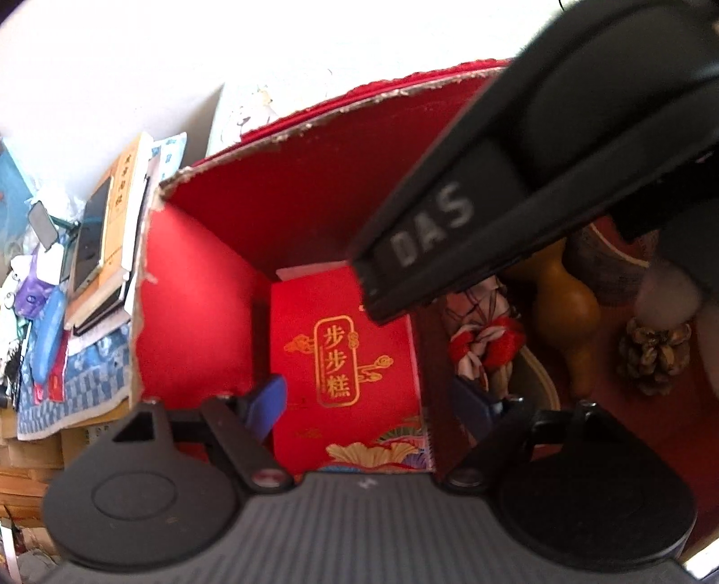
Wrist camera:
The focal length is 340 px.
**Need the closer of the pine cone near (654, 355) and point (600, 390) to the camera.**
pine cone near (654, 355)

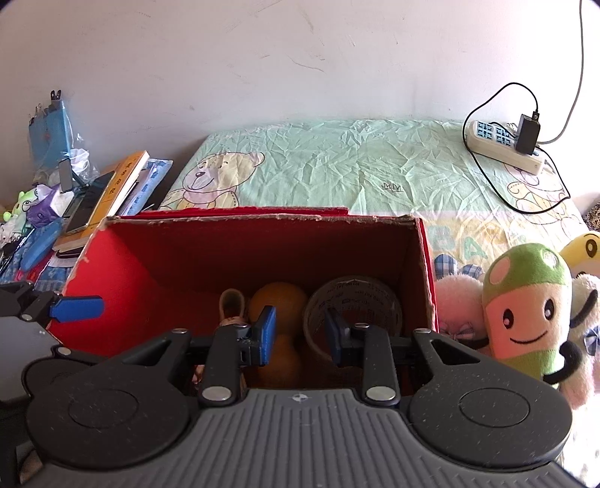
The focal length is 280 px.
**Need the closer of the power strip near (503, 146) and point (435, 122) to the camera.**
power strip near (503, 146)

